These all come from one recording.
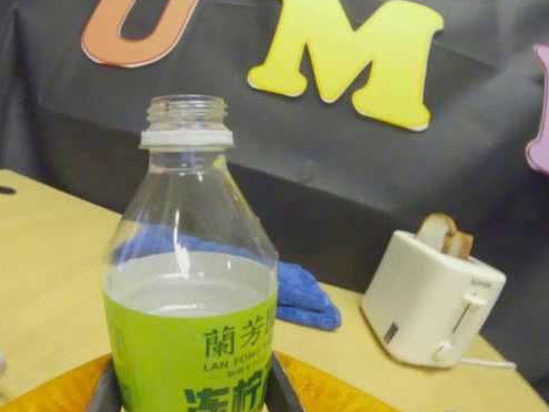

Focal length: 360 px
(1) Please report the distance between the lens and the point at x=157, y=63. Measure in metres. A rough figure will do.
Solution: approximately 0.70 m
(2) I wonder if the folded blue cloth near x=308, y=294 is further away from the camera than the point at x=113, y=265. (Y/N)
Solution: Y
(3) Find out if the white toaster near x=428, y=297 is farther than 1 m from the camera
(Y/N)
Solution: N
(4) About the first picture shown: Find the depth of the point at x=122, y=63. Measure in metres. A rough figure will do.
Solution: approximately 0.71 m
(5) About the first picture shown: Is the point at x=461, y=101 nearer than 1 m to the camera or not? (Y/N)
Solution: Y
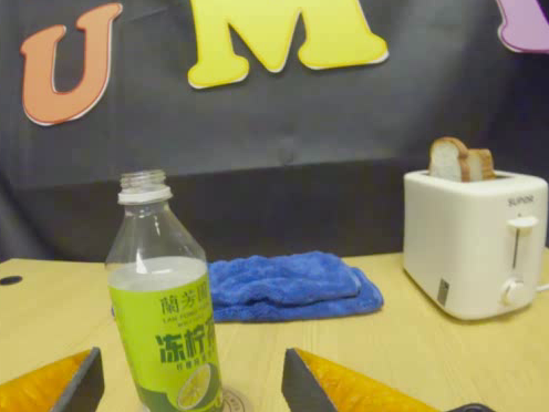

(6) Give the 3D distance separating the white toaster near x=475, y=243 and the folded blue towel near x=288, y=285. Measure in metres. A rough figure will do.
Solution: approximately 0.24 m
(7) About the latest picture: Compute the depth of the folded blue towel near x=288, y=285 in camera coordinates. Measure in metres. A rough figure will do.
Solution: approximately 0.44 m
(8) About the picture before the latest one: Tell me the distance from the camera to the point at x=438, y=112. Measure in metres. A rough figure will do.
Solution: approximately 0.62 m
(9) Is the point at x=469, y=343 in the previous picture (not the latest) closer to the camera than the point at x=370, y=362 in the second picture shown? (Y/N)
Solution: N
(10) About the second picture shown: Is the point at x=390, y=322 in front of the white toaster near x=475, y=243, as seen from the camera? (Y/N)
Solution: N
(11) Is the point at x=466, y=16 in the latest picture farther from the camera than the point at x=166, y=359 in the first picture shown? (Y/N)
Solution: Y
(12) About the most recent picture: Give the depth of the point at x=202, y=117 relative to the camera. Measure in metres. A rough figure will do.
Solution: approximately 0.61 m
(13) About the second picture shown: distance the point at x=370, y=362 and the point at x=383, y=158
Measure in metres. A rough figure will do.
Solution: approximately 0.36 m
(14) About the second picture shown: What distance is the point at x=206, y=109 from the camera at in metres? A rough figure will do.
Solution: approximately 0.61 m
